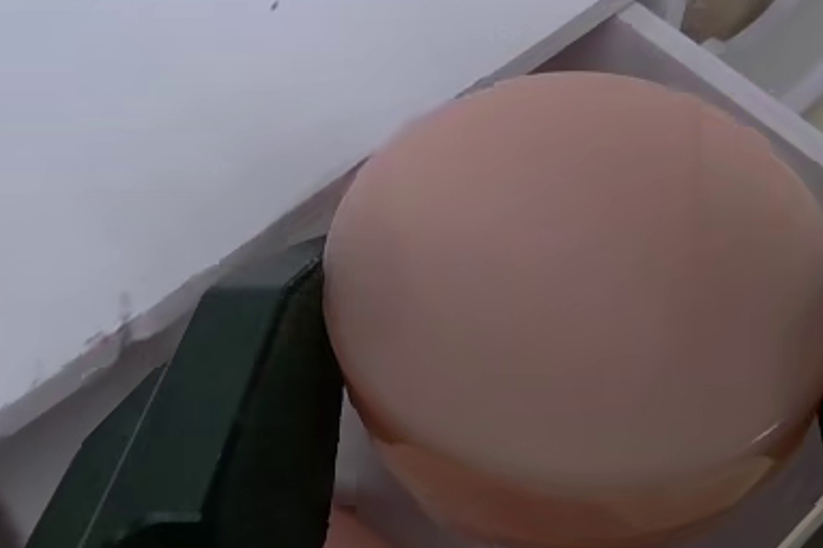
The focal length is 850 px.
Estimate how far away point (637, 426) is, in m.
0.08
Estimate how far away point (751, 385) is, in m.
0.08
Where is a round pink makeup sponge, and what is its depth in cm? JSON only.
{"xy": [587, 297], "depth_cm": 8.5}
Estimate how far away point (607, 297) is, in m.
0.09
